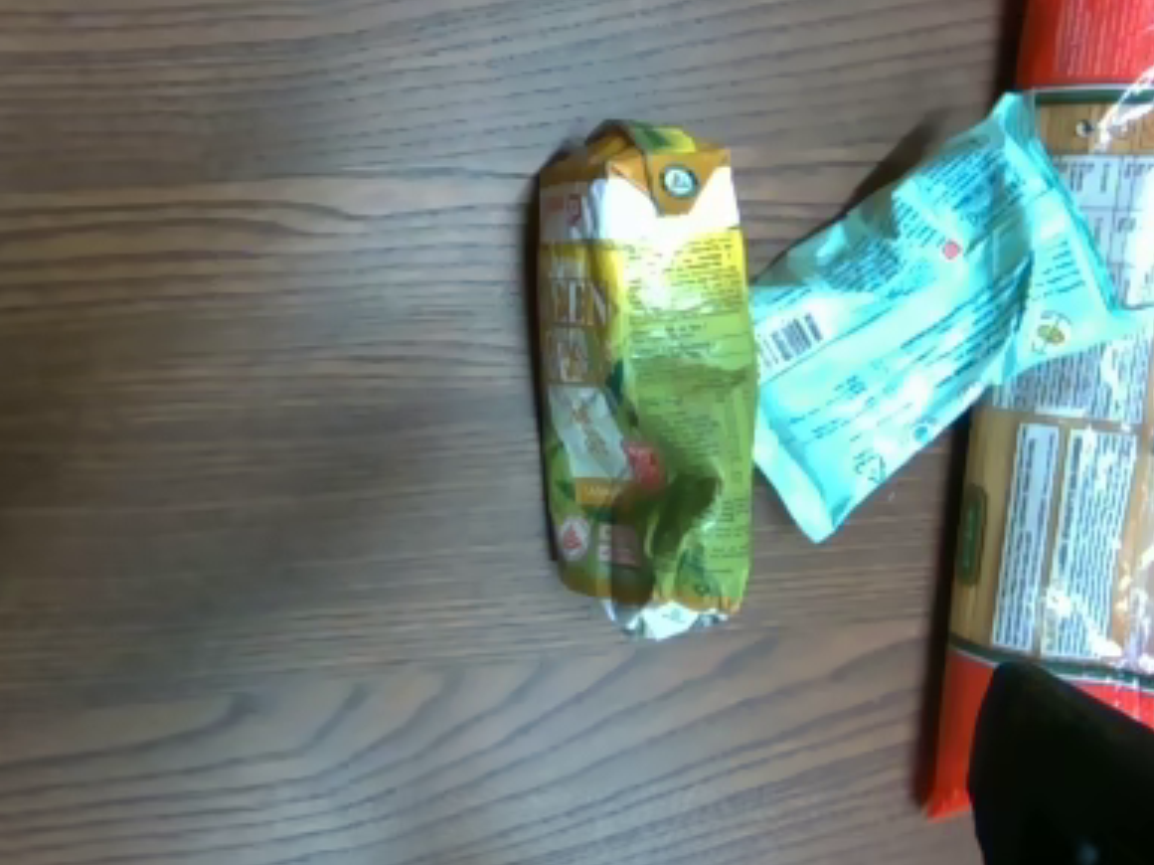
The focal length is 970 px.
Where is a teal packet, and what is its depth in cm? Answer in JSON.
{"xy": [943, 290], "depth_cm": 29.4}
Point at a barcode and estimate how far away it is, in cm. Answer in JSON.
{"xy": [791, 341], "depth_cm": 29.8}
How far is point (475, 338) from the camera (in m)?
0.307
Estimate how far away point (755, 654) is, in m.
0.335
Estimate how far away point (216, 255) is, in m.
0.292
